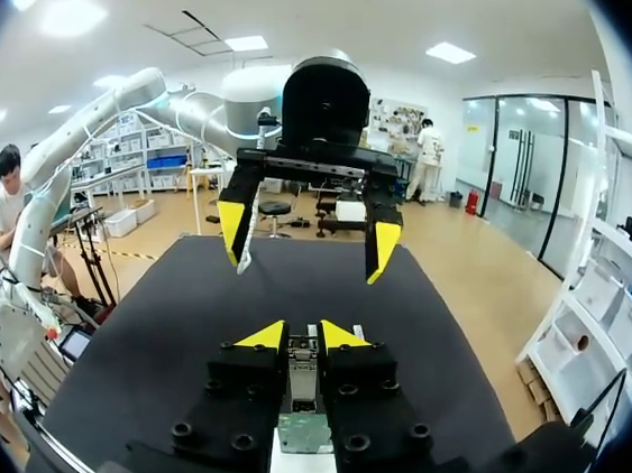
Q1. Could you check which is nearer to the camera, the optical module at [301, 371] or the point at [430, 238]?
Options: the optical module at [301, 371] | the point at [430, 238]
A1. the optical module at [301, 371]

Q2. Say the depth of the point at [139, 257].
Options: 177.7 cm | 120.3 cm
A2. 177.7 cm

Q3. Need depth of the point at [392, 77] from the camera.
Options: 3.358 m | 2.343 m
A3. 3.358 m

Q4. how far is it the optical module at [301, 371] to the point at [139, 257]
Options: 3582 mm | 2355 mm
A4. 2355 mm

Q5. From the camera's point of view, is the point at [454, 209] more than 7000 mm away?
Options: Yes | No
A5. No

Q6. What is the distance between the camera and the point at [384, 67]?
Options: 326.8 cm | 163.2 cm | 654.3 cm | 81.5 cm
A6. 326.8 cm

